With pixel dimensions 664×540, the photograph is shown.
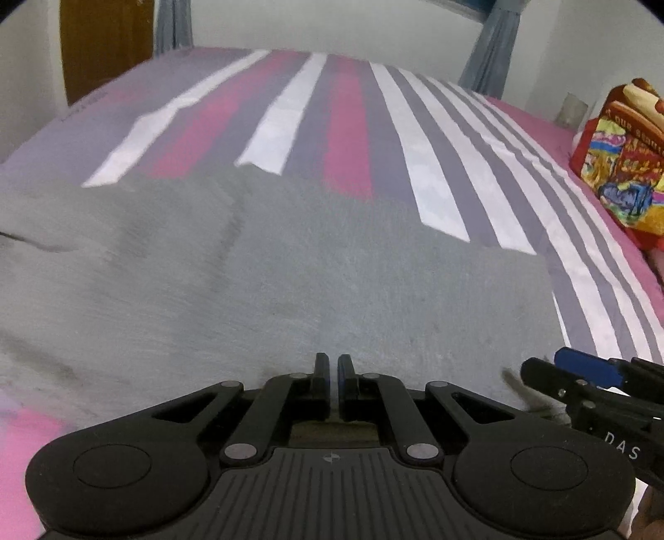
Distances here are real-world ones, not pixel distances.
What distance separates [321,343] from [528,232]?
31.4 cm

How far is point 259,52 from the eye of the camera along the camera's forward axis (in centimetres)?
81.0

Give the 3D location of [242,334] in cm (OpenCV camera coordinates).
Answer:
(-5.6, 3.1, 18.4)

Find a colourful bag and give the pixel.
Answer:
[623,165]

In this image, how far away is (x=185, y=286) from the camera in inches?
7.84

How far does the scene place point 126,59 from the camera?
118.1 cm

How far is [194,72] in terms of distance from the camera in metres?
0.566

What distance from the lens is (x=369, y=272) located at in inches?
9.18

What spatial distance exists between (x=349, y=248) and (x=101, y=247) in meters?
0.216

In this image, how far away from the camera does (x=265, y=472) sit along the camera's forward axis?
53mm

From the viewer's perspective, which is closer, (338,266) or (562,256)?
(338,266)

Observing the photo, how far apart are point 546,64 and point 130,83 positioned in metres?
2.171

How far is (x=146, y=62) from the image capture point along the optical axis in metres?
0.652

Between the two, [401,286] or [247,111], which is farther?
[247,111]

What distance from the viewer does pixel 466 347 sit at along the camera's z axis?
205 millimetres

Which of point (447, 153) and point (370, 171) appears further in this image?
point (447, 153)

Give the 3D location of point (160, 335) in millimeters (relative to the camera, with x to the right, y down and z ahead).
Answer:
(-111, 33, 174)

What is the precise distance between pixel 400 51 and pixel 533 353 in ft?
5.908
